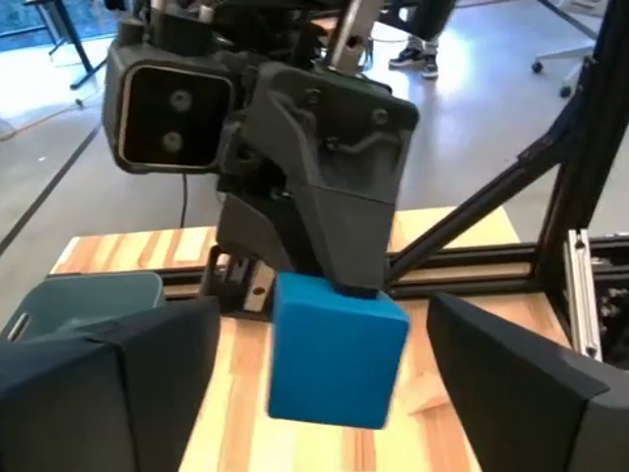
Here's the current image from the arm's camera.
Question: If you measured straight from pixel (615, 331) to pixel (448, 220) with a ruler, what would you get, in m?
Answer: 0.30

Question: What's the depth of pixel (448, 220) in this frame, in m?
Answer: 0.51

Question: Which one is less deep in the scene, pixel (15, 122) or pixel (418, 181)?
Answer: pixel (418, 181)

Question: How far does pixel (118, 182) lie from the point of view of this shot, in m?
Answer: 2.54

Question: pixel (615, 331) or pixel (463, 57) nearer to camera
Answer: pixel (615, 331)

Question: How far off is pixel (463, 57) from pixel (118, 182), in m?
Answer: 2.69

